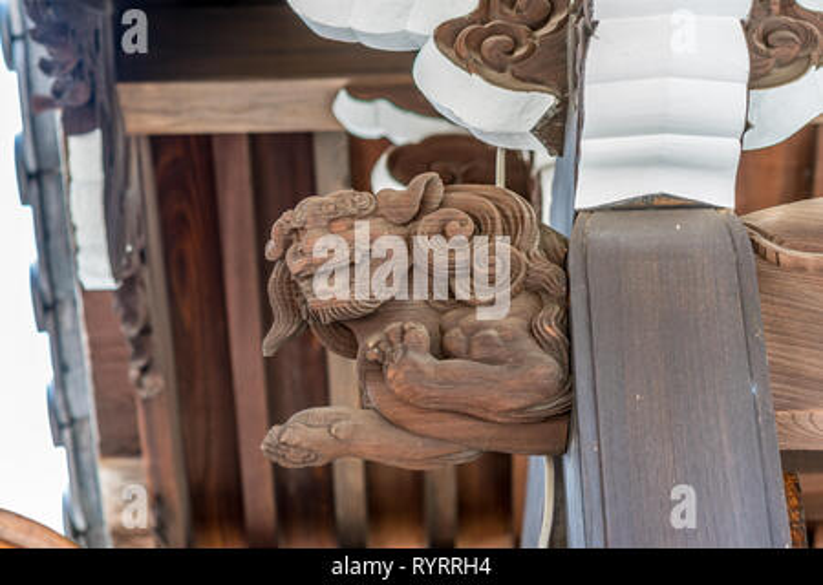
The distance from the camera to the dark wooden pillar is 8 feet.
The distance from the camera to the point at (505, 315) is 8 feet.
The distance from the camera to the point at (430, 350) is 8 feet.
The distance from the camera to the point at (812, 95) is 9 feet.
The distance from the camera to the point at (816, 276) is 8 feet.
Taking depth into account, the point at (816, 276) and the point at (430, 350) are 2 feet apart.
